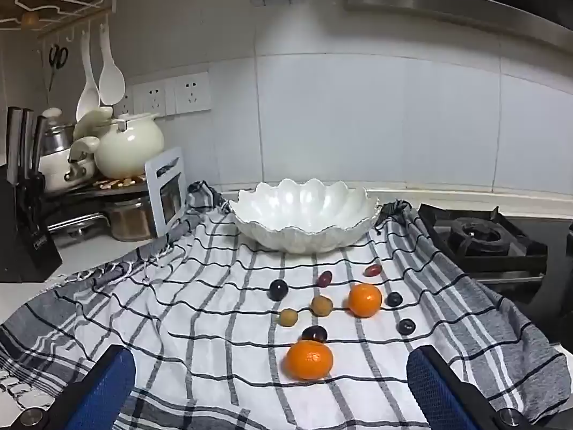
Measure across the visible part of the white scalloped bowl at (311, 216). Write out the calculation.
Actual size: about 27.2 cm
Edges: (232, 216), (377, 216)
Size in the image = 377 - 232 = 145 px
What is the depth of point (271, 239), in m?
0.532
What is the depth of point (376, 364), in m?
0.330
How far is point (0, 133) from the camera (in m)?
0.570
